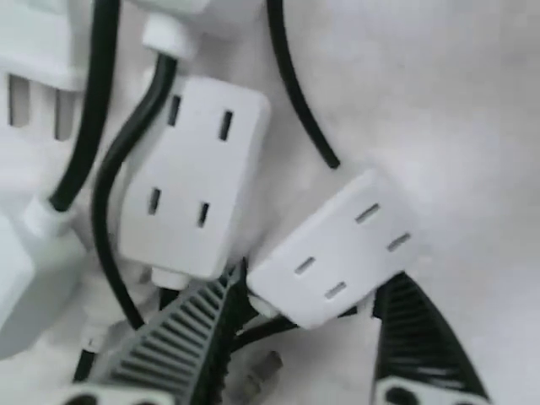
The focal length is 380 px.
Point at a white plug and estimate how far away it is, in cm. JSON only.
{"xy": [342, 244], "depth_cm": 10.0}
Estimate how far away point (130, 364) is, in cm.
8.3
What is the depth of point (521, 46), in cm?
9.7
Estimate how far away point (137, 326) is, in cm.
11.8
